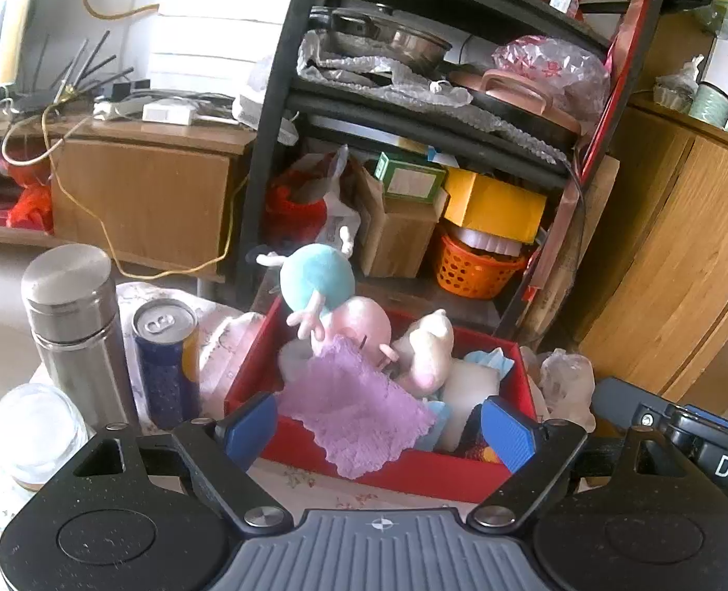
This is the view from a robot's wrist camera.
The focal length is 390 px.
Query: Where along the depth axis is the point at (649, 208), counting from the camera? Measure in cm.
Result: Depth: 68.7 cm.
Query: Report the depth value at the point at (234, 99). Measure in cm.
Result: I'd estimate 71.0 cm.
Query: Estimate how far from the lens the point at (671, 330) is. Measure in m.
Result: I'd say 0.580 m.
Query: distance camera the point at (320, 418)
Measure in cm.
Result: I'd say 29.2 cm.
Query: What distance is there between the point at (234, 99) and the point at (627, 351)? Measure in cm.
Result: Best guess: 98.9 cm.
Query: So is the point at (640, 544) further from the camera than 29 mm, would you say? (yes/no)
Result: Yes
